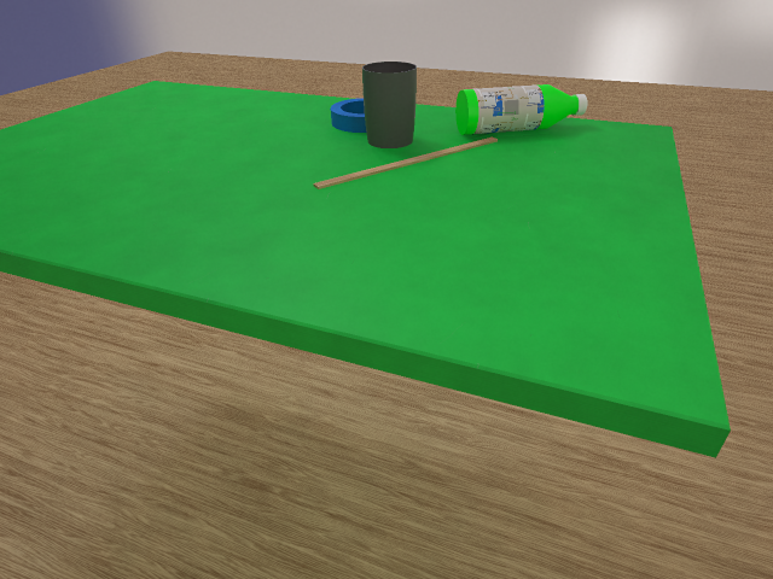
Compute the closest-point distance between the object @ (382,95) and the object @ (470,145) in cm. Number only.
4.8
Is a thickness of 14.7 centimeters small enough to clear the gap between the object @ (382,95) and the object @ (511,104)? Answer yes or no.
no
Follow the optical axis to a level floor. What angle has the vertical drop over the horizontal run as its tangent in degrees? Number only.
34
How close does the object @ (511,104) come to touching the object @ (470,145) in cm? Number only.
1.2
